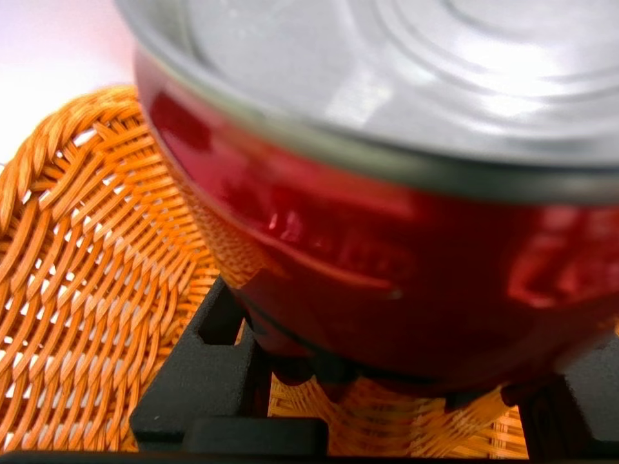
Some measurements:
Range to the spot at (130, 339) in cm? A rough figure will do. 18
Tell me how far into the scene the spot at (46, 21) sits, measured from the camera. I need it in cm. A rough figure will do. 35
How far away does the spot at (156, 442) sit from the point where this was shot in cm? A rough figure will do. 7
